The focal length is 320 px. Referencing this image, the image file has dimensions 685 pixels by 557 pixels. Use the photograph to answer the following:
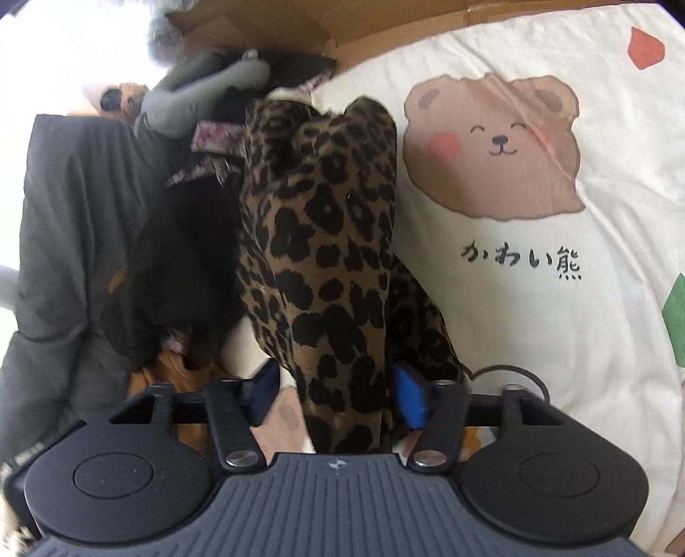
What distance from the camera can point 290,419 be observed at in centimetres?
32.8

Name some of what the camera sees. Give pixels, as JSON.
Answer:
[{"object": "leopard garment", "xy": [325, 240]}]

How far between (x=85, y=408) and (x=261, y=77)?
0.729 meters

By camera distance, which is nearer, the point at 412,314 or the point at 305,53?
the point at 412,314

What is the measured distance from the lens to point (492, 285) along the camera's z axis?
227mm

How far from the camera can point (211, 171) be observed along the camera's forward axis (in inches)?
16.52

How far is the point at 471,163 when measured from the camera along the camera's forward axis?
10.19 inches

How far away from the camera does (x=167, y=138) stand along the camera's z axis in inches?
19.91

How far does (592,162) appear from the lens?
180mm

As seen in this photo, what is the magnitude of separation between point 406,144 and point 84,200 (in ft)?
1.954

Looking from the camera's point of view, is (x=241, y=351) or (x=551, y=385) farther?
(x=241, y=351)

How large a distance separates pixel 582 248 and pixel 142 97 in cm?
80.8

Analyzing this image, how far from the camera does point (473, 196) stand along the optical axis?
0.252 meters

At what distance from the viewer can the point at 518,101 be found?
0.757 ft

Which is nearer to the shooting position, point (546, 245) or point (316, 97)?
point (546, 245)

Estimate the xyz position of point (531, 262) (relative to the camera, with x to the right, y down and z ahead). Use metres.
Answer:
(0.143, -0.023, 0.209)

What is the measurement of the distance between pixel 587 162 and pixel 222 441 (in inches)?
11.44

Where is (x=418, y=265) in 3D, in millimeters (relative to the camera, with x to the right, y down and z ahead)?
(68, -24, 274)
